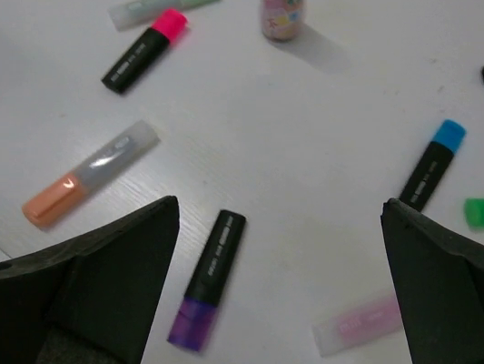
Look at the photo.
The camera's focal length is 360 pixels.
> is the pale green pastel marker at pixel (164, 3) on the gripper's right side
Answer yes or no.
no
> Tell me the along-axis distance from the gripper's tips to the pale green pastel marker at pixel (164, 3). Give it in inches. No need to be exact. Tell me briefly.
Estimated 11 in.
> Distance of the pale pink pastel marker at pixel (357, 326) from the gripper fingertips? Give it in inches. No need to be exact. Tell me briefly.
7 in from the fingertips.
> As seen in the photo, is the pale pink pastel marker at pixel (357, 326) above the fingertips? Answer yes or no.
No.
